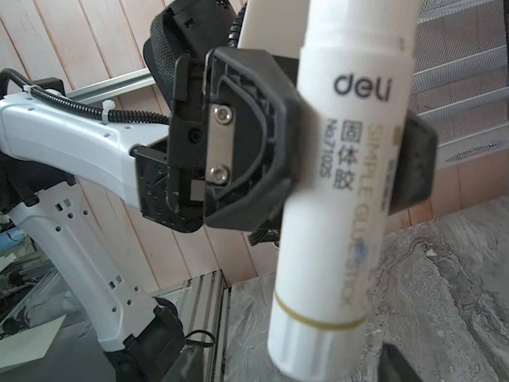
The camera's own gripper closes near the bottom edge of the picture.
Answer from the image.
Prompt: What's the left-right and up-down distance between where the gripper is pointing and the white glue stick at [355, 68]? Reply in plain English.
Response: To point right at the white glue stick at [355, 68], I need to shift 1.4cm to the right and 7.6cm up.

